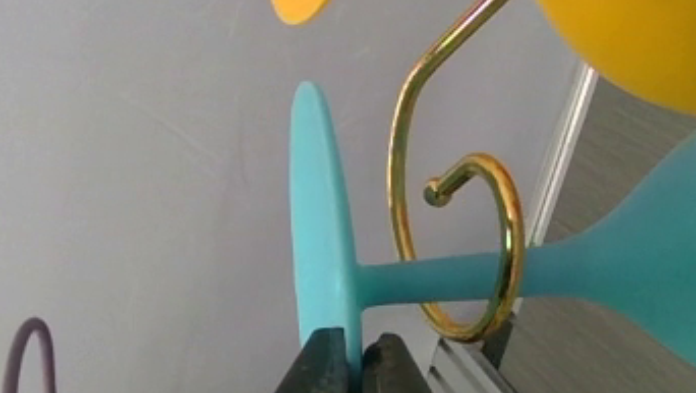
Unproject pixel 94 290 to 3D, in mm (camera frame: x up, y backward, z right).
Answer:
(-72, -671, -192)

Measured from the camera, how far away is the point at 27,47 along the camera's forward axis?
590 millimetres

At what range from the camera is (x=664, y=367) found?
54.8 centimetres

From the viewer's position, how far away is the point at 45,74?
1.970ft

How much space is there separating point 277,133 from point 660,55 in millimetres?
460

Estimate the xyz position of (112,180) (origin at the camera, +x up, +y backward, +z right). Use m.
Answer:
(0.011, -0.644, -0.170)

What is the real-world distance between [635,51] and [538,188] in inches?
18.54

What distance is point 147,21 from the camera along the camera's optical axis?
610 mm

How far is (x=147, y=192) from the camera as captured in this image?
656mm

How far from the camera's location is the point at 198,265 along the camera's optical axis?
69.3 cm

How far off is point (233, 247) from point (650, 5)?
508 mm

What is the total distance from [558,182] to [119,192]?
0.330 metres

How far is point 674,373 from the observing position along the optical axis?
21.17 inches

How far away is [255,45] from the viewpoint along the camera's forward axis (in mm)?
641

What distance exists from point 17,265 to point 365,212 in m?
0.270

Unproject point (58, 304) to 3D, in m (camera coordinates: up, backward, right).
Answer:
(-0.082, -0.666, -0.219)

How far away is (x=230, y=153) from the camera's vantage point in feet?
2.187
